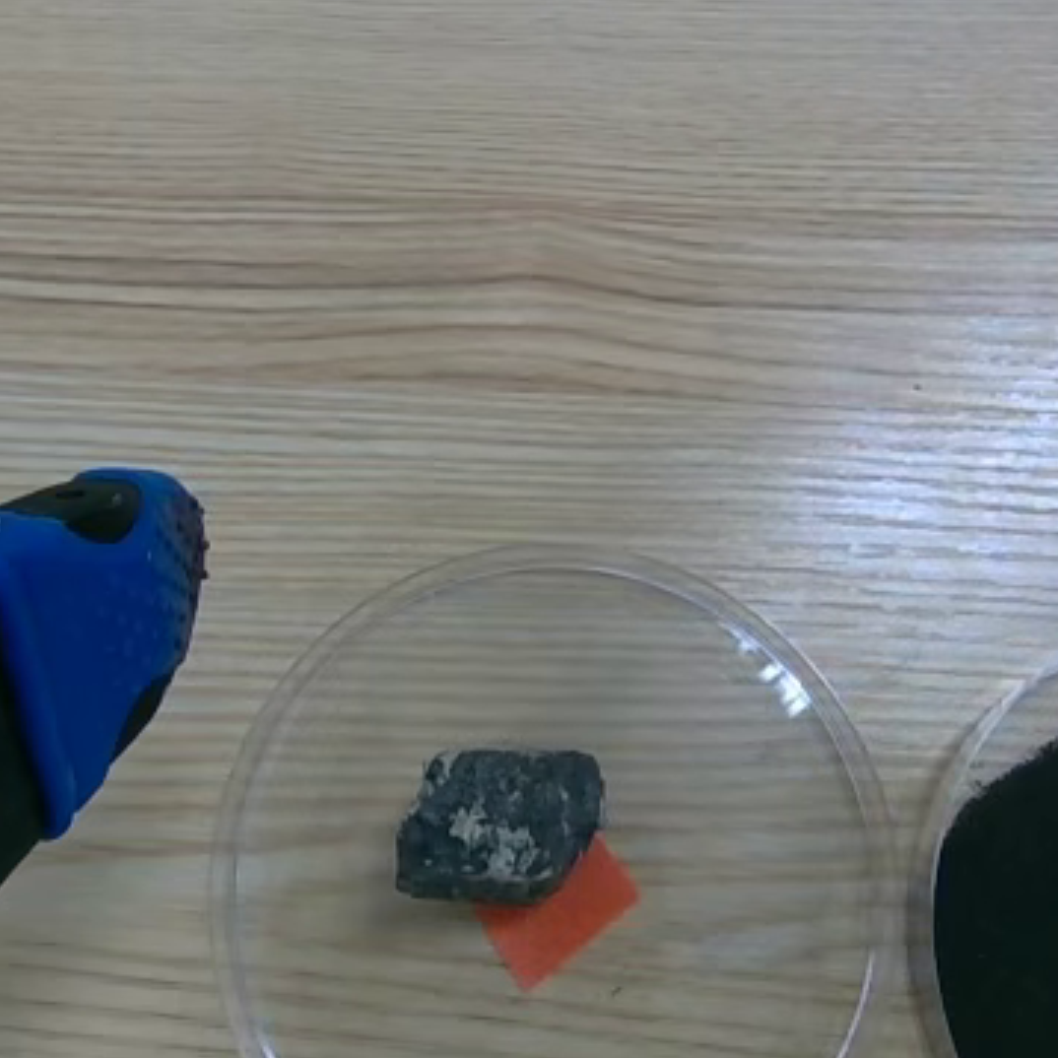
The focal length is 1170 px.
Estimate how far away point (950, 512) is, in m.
0.18
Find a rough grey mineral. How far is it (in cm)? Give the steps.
Position in the image: (500, 828)
Edges: (499, 752), (499, 902)
Apparent size = 902 - 752 = 150 px
True size ≈ 2.0 cm
Depth = focal length × true size / apparent size = 1170 × 2.0 / 150 = 15.6 cm
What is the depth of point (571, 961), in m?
0.16
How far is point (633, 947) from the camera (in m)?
0.16
